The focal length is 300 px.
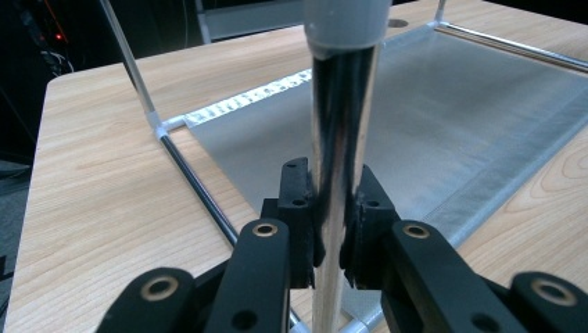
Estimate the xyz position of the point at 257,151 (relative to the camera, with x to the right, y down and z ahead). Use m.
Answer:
(-0.033, -0.013, 0.282)

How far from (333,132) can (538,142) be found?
12.27 inches

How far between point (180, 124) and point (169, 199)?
0.109 m

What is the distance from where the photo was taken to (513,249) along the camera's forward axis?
7.80 inches

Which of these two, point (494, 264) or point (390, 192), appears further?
point (390, 192)

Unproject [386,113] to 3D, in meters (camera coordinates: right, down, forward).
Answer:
(0.101, -0.057, 0.325)

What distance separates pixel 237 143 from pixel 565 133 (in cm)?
31.7

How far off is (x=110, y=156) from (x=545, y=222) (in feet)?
1.197

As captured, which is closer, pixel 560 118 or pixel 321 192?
pixel 321 192

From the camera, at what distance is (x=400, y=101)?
34.0 centimetres

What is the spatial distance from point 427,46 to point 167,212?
1.440 ft

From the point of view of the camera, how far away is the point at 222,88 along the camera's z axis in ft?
1.237

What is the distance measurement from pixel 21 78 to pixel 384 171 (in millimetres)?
1372

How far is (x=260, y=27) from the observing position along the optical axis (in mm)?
1621

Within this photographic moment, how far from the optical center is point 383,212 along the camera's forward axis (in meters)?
0.077

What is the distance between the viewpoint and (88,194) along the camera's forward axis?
0.246m

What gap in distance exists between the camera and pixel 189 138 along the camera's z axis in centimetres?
30.1

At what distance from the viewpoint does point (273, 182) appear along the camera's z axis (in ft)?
0.825

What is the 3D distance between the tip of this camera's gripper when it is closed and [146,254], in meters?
0.152

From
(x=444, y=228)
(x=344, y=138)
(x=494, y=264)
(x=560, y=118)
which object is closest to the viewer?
(x=344, y=138)

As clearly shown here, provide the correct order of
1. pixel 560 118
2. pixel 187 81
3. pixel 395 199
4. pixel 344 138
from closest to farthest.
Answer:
pixel 344 138
pixel 395 199
pixel 560 118
pixel 187 81

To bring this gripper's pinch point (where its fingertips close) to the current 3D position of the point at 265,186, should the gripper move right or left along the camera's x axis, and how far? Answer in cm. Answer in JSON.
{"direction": "left", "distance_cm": 3.3}

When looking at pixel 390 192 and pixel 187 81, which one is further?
pixel 187 81

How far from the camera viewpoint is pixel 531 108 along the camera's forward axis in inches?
12.70

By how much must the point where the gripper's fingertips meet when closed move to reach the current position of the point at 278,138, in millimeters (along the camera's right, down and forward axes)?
(-25, -34, 184)

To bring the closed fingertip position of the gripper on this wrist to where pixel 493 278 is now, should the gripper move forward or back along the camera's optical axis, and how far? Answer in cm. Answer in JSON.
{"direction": "forward", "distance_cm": 7.2}

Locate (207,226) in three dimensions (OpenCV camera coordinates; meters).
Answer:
(-0.063, 0.044, 0.219)
